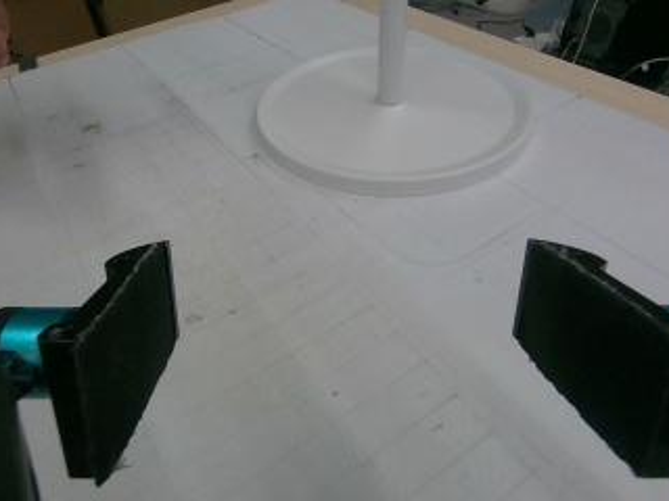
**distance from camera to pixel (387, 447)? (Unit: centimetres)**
18 centimetres, roughly.

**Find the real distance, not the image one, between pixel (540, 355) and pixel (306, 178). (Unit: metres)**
Straight line: 0.23 metres.

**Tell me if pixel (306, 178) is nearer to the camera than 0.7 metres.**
Yep

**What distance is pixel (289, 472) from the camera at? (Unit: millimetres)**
Somewhere near 177 millimetres.

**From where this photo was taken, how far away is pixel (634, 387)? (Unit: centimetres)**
It's roughly 7 centimetres from the lens.

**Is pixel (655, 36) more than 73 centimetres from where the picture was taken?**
Yep

